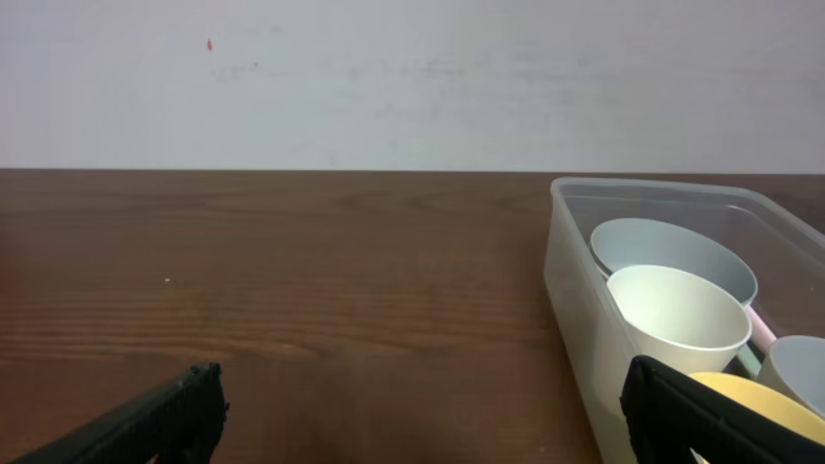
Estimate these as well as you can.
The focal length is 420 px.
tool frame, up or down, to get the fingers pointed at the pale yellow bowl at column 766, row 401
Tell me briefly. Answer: Go down.
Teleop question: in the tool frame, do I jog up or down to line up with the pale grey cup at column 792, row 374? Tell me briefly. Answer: Move the gripper down.
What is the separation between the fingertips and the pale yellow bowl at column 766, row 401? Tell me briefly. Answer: That's about 19.7 centimeters.
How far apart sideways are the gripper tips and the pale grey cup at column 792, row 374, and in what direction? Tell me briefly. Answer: Roughly 19.1 centimeters right.
